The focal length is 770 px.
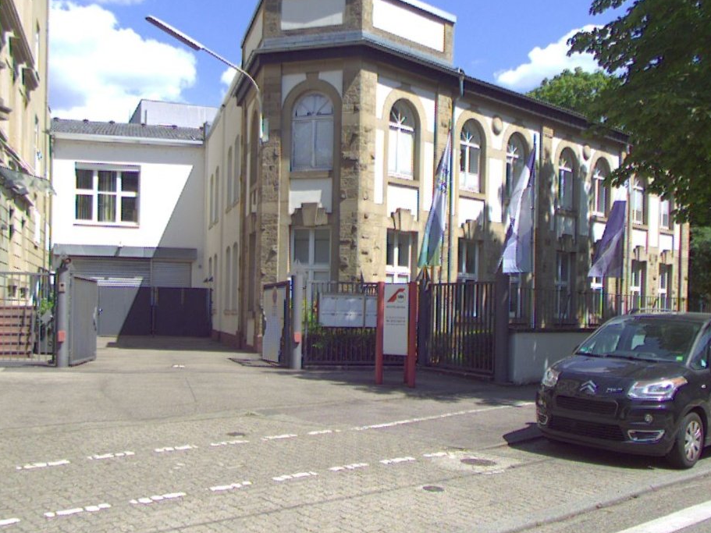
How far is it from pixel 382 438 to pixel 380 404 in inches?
100

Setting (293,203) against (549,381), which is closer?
(549,381)

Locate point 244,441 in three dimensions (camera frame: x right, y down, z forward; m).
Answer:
(-1.19, 1.80, 8.13)

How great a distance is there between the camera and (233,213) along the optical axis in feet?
88.4

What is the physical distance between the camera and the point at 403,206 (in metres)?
21.5

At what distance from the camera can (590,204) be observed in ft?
94.5

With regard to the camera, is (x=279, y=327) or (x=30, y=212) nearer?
(x=279, y=327)

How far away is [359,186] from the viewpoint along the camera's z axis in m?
20.3

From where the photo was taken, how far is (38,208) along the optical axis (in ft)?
98.9

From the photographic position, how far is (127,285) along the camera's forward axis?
31.6 meters

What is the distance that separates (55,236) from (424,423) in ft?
93.2

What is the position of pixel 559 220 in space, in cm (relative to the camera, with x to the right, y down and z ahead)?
(689, -148, 2736)

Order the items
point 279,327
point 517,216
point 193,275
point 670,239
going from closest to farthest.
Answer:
1. point 279,327
2. point 517,216
3. point 670,239
4. point 193,275

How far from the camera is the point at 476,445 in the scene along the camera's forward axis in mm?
8882

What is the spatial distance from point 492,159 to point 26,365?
1532 centimetres

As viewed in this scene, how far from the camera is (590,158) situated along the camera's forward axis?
28.9 meters

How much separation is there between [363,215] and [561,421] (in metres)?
11.9

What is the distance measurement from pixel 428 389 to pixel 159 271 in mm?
24971

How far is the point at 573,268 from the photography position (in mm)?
28360

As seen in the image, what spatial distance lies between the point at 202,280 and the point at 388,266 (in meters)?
16.7

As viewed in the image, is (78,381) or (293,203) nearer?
(78,381)

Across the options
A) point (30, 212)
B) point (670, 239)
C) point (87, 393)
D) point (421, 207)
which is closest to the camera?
point (87, 393)

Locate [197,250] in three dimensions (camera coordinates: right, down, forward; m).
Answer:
(-7.44, -0.72, 36.10)
